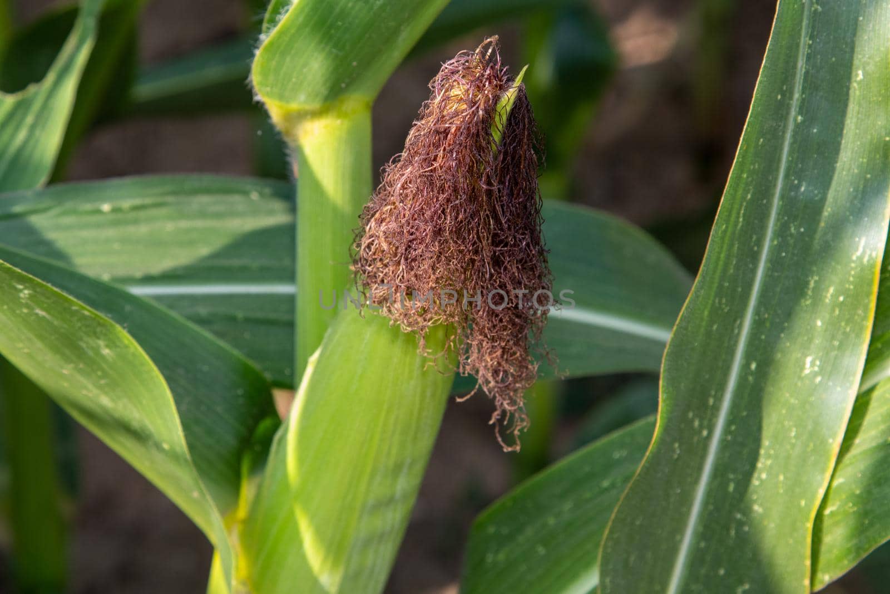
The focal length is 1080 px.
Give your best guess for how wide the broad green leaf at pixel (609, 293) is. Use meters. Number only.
0.065

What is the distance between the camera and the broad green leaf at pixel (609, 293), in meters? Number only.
0.417

